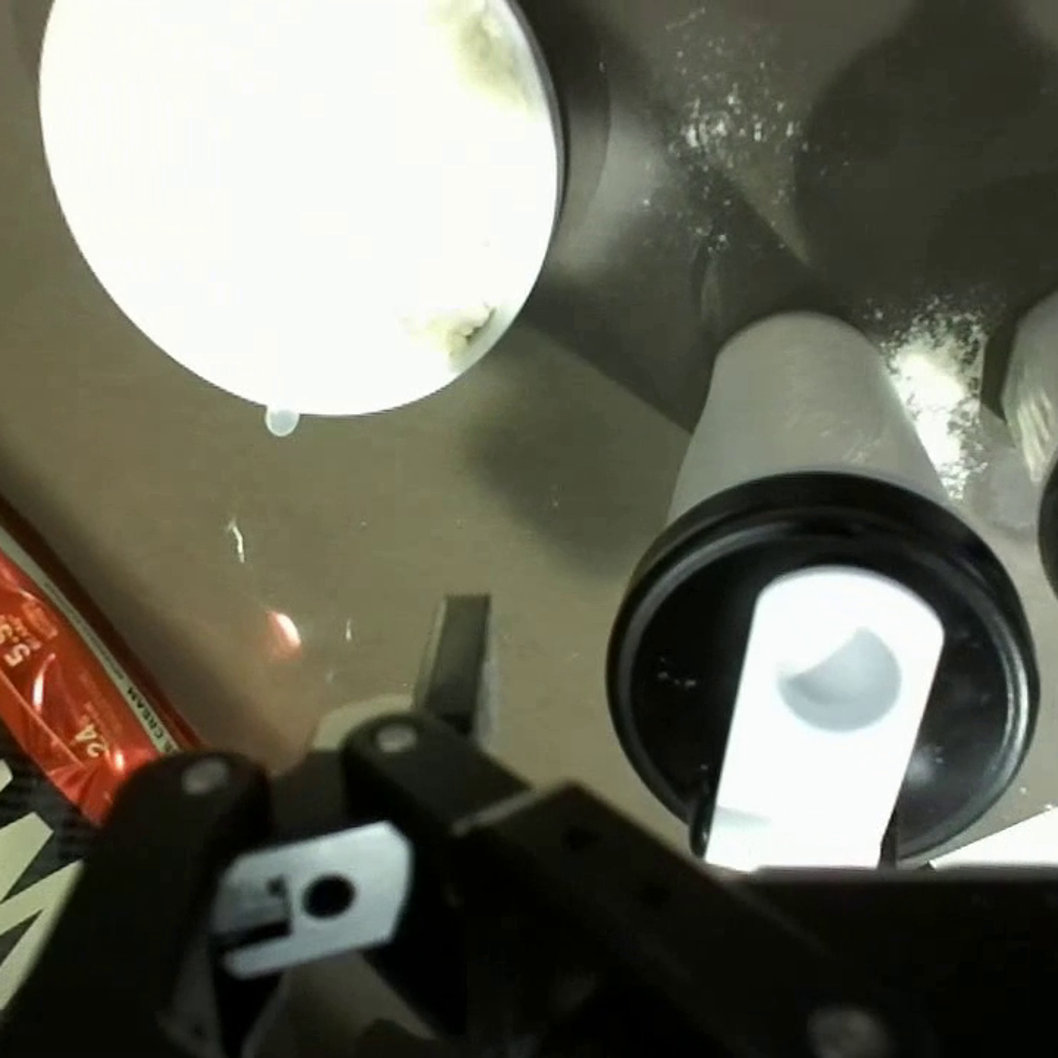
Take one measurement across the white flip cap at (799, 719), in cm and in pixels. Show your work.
Physical span ≈ 3.5 cm
Endpoints: (736, 705), (913, 745)
Apparent span = √((913 − 736)² + (745 − 705)²) = 181 px
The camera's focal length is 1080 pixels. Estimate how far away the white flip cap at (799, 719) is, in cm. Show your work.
Depth = focal length × physical span / apparent span = 1080 × 3.5 / 181 = 20.9 cm
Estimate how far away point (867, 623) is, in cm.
20.2
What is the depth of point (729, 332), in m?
0.407
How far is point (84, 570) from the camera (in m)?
0.499
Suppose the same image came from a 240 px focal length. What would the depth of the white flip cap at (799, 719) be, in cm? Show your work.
Depth = focal length × physical span / apparent span = 240 × 3.5 / 181 = 4.6 cm
